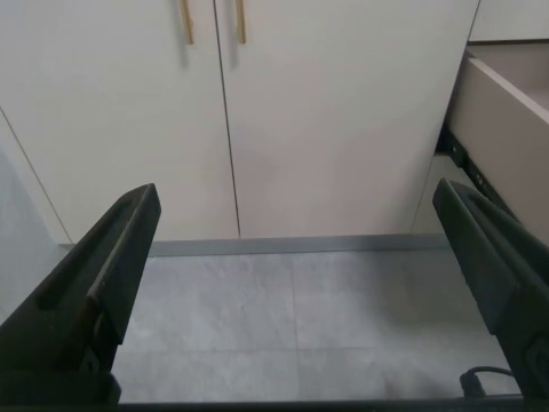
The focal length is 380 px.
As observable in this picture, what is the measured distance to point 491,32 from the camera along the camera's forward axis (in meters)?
0.609

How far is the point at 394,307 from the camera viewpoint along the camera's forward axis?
34.54 inches

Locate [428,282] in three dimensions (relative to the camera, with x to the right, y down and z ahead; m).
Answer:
(0.384, 0.190, 0.931)

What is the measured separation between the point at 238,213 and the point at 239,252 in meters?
0.189

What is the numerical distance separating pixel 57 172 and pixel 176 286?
1.243ft

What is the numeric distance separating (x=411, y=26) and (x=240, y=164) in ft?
1.262

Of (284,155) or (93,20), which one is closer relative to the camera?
(93,20)

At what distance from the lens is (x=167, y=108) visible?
0.668 m

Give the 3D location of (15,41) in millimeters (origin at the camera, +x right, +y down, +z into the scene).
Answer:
(-406, -257, 578)

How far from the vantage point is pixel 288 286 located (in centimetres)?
92.7

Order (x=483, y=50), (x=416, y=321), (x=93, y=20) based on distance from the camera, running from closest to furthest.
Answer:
(x=93, y=20) → (x=483, y=50) → (x=416, y=321)

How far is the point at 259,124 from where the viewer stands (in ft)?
2.291

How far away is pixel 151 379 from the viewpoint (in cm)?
74.8

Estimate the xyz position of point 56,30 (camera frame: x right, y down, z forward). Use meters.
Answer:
(-0.337, -0.271, 0.572)

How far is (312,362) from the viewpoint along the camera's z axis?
2.549 ft

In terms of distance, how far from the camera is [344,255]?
100.0cm

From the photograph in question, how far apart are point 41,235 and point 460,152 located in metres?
0.876

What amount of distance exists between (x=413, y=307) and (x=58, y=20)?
0.893 metres

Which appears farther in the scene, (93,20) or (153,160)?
(153,160)

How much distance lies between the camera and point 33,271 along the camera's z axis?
2.548 ft

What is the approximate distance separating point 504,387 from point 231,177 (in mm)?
688

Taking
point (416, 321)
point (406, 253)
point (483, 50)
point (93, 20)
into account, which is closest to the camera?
point (93, 20)

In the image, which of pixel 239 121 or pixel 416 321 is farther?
pixel 416 321
